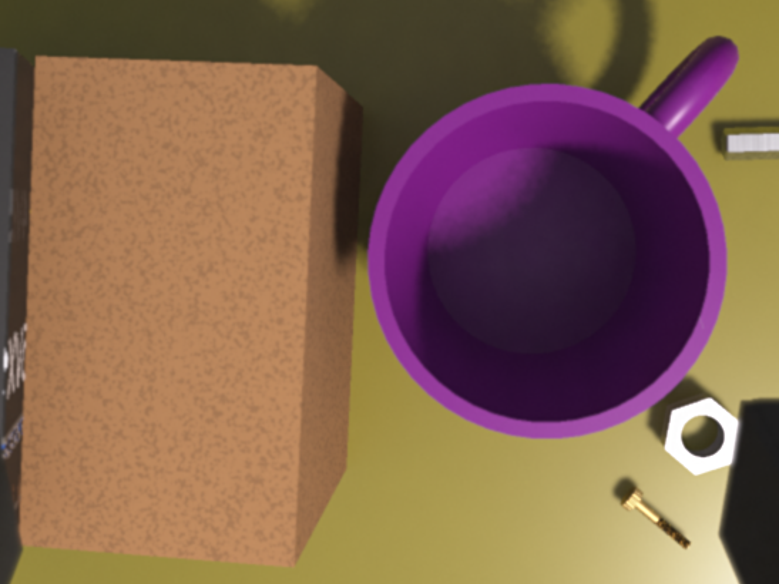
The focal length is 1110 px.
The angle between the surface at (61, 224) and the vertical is 90°.
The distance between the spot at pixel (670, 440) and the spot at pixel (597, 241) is 6.1 centimeters.
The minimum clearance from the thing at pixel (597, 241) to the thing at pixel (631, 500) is 4.1 centimeters.
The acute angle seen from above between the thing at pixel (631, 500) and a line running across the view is 40°.
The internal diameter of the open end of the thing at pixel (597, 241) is 7.4 centimeters.
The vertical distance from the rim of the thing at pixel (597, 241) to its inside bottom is 7.5 centimeters.
